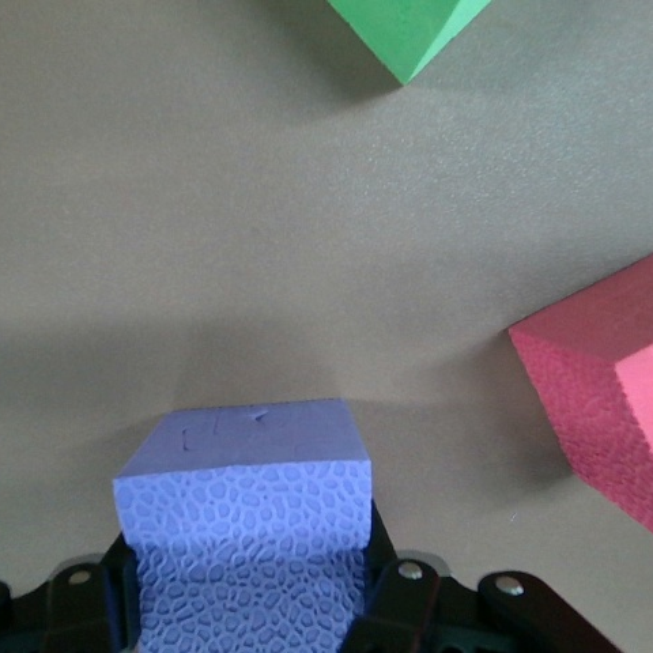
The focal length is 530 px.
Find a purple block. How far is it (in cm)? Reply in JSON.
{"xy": [242, 502], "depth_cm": 12.0}
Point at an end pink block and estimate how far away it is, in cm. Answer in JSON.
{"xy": [623, 359], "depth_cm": 12.0}
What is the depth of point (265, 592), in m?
0.121
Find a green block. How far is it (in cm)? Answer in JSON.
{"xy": [406, 33], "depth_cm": 13.9}
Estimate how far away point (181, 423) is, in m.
0.162
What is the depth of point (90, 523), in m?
0.186
